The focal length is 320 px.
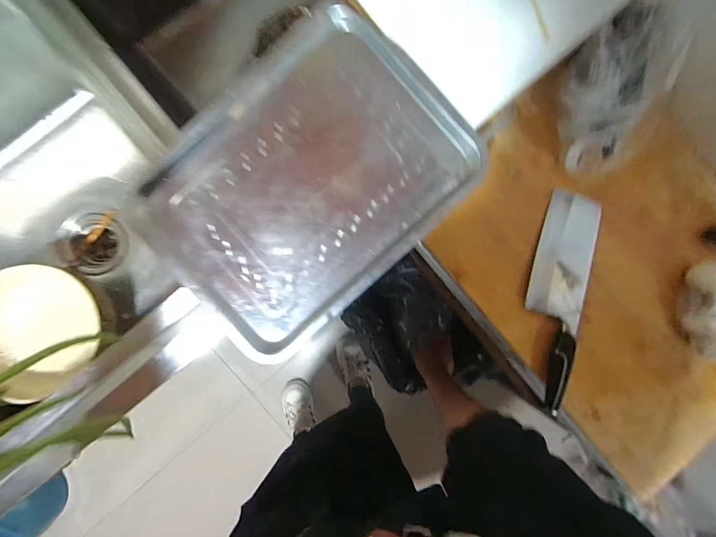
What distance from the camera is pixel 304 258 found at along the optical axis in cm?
36.1

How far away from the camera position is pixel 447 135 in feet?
1.167

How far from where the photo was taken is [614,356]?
1.457 ft

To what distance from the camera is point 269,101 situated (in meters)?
0.354

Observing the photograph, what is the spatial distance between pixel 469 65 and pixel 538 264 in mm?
266

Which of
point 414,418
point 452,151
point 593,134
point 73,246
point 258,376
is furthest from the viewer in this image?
point 258,376

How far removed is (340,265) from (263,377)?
2.983 ft

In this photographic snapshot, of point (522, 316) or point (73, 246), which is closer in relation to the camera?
point (522, 316)

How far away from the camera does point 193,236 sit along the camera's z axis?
13.97 inches

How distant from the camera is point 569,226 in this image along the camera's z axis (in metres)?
0.440

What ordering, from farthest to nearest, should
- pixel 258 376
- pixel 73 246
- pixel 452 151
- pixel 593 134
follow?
pixel 258 376 > pixel 73 246 > pixel 593 134 > pixel 452 151

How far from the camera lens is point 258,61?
0.351m

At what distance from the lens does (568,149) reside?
0.428 m

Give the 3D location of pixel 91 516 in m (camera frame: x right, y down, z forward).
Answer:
(-0.935, 0.872, 1.115)

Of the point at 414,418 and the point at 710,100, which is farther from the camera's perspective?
the point at 414,418

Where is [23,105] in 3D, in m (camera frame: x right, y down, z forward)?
(-0.629, -0.307, 0.598)

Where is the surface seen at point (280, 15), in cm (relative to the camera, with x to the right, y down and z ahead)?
(-8.4, -27.4, 34.4)

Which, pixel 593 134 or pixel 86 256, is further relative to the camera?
pixel 86 256

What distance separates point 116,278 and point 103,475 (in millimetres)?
1038

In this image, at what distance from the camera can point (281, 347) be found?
352mm

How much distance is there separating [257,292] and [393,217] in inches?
6.92

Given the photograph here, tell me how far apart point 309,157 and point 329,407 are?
0.981m

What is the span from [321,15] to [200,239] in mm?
281
